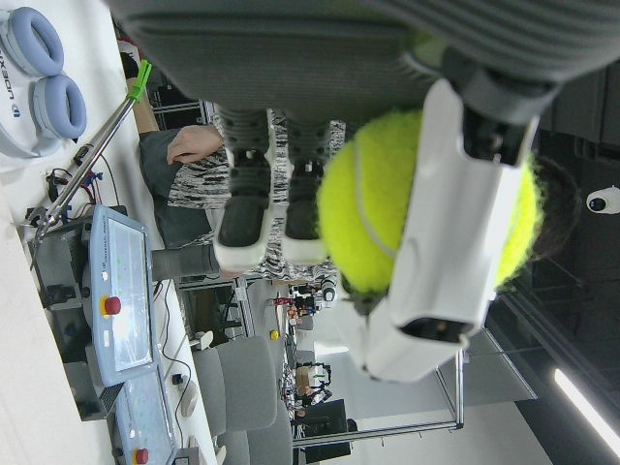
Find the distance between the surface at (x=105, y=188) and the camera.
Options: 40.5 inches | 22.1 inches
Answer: 40.5 inches
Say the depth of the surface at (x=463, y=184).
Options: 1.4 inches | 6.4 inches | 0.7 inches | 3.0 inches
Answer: 3.0 inches
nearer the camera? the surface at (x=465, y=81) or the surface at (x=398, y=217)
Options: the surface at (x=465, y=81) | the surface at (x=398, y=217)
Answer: the surface at (x=465, y=81)
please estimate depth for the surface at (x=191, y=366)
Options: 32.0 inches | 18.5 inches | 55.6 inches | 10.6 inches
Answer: 55.6 inches
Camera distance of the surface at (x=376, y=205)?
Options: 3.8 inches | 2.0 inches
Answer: 3.8 inches
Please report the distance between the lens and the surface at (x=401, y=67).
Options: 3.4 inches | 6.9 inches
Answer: 3.4 inches
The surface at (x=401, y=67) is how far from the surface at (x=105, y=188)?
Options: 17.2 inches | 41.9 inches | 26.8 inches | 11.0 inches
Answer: 41.9 inches
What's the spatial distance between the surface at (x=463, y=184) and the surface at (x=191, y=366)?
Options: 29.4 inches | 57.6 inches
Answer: 57.6 inches
